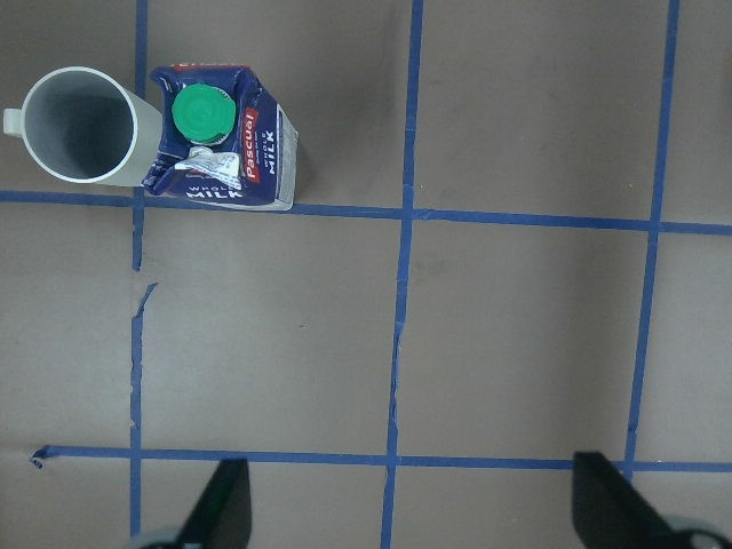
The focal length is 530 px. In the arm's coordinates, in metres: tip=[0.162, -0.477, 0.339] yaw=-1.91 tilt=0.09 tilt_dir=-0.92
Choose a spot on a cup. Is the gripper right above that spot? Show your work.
Cup: at (87, 130)
Spot straight below the gripper: (365, 321)
Error right in the picture ≈ -0.240 m
Error up in the picture ≈ 0.178 m
Picture right, in the arm's axes = (cos(yaw), sin(yaw)) = (cos(-1.91), sin(-1.91)) = (-0.333, -0.943)
Picture up, in the arm's axes = (-sin(yaw), cos(yaw)) = (0.943, -0.333)
Move = error right × picture right + error up × picture up = -0.240 × (-0.333, -0.943) + 0.178 × (0.943, -0.333) = (0.248, 0.167) m
Target = tip + move = (0.162, -0.477) + (0.248, 0.167) = (0.410, -0.310) m
Distance to move = √(0.248² + 0.167²) = 0.299 m
Lined up (within 0.02 m)? 0.299 ≥ 0.02, so no
